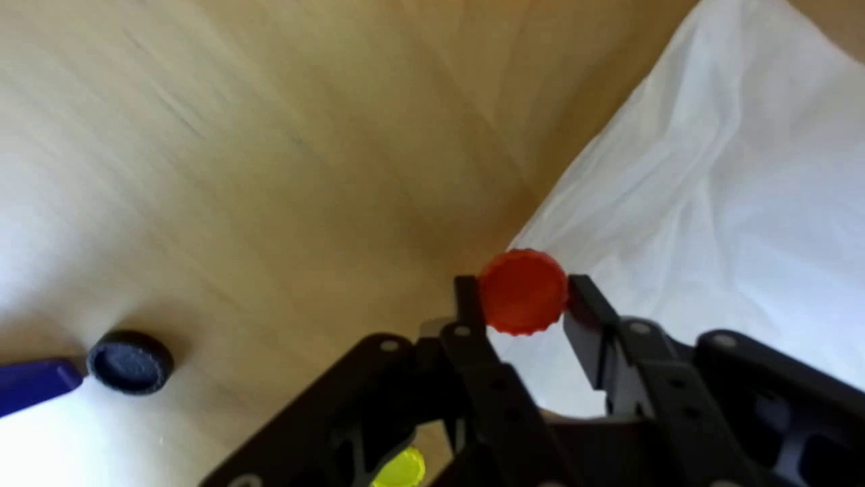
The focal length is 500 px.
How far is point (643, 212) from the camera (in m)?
0.182
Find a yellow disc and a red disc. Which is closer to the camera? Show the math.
Yellow disc: pixel (407, 467), depth ≈ 24.6 cm
Red disc: pixel (521, 279), depth ≈ 16.3 cm
Compare the depths: 16.3 < 24.6
Answer: red disc
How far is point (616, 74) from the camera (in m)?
0.157
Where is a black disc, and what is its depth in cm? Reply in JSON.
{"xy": [130, 362], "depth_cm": 20.5}
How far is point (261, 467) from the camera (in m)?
0.083
